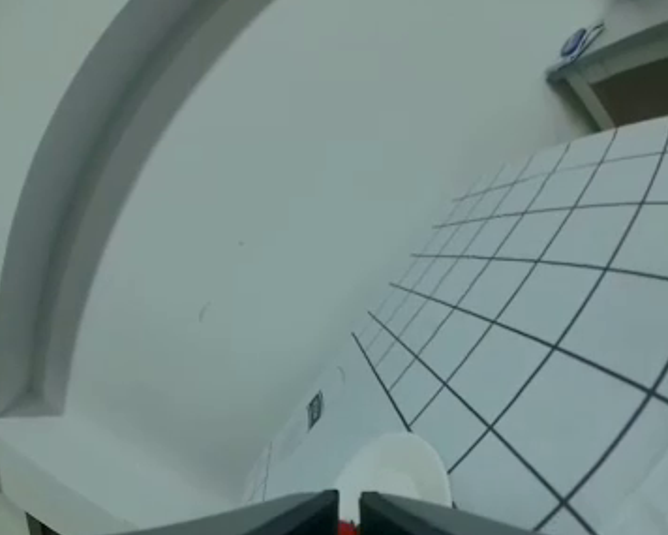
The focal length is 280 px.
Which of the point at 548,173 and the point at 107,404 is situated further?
the point at 107,404

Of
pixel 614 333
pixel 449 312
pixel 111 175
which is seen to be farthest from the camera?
pixel 111 175

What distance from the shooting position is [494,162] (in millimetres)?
577

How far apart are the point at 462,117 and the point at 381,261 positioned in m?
0.354

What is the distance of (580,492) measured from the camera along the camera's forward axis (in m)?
0.072

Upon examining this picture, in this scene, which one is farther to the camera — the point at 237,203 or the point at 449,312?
the point at 237,203

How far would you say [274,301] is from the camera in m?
0.596

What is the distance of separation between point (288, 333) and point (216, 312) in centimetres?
16.3

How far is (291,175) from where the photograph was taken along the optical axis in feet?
1.880

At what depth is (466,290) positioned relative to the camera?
0.944 ft

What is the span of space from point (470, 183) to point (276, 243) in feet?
1.379

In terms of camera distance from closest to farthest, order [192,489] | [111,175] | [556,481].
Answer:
[556,481], [111,175], [192,489]

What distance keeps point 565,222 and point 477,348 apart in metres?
0.140

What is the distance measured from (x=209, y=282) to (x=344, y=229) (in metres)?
0.303

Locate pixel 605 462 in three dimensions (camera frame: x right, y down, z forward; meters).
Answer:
(0.121, 0.076, 0.073)

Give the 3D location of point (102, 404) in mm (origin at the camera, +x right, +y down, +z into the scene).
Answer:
(-661, 334, 608)

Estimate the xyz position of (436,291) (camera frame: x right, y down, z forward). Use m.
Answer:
(0.130, 0.027, 0.350)

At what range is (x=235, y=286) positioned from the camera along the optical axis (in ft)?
1.939

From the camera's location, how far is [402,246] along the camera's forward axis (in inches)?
23.24

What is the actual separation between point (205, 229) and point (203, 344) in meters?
0.252

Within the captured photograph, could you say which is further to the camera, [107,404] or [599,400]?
[107,404]

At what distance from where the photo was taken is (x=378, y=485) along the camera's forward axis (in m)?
0.189

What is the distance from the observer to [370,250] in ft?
1.938
